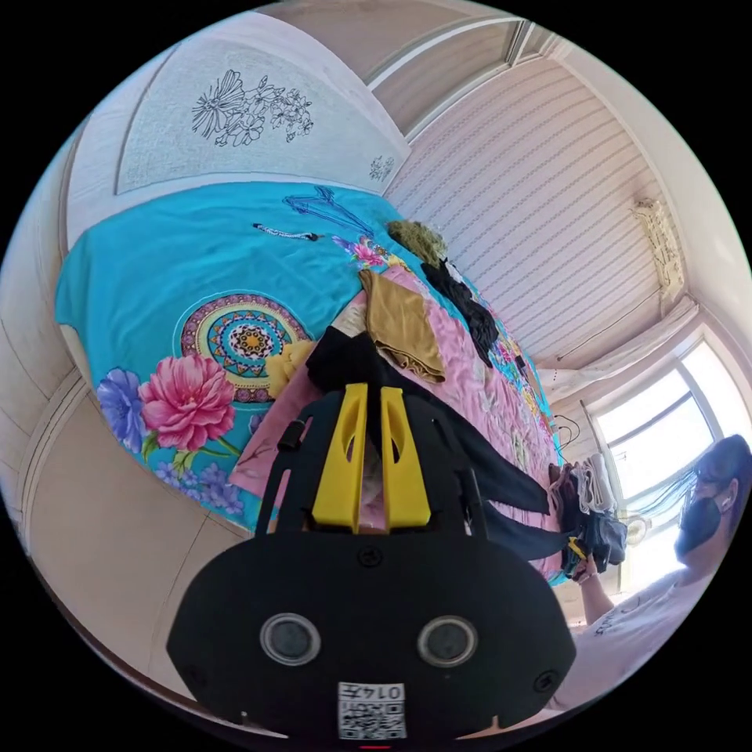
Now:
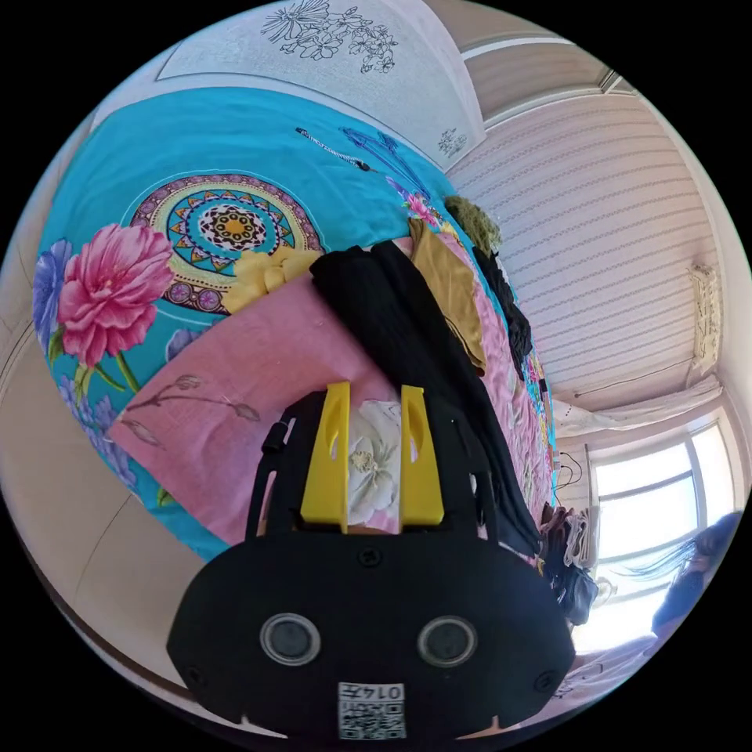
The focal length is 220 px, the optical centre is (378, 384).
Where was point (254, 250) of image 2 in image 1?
[271, 354]
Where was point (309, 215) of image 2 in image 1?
[291, 312]
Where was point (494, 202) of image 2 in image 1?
[433, 209]
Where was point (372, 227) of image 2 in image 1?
[334, 298]
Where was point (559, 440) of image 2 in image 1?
[554, 405]
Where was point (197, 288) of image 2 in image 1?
[252, 390]
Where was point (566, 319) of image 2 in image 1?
[527, 294]
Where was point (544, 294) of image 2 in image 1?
[501, 278]
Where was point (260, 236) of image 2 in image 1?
[270, 342]
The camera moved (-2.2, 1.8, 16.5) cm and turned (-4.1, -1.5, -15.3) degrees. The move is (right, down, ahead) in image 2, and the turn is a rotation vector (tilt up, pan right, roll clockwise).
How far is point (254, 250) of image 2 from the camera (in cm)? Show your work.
Same point in image 1: (271, 354)
Lens distortion: too large to triangulate
Depth ≈ 18.2 cm
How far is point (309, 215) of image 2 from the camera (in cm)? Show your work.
Same point in image 1: (291, 312)
Lens distortion: too large to triangulate
Depth ≈ 24.7 cm
